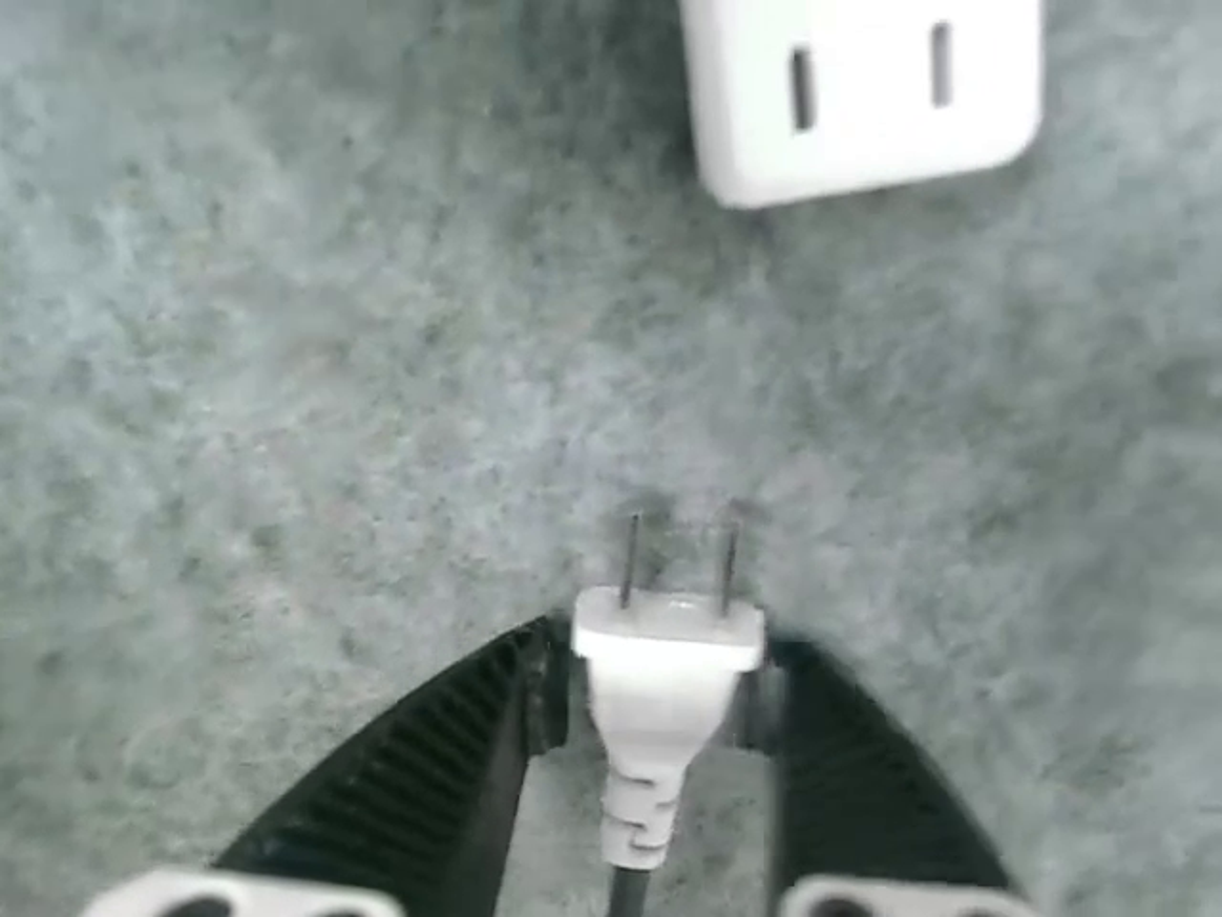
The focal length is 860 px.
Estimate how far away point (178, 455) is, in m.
0.115
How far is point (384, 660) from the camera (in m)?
0.128
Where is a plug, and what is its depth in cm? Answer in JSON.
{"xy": [665, 703], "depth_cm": 11.0}
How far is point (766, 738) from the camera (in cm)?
10.5
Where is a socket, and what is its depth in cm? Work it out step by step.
Location: (863, 96)
Opposite edges: (690, 105), (1043, 105)
Size in pixels = 1043 - 690 = 353 px
Real size: about 3.0 cm
Depth = focal length * real size / size in pixels = 860 * 3.0 / 353 = 7.3 cm
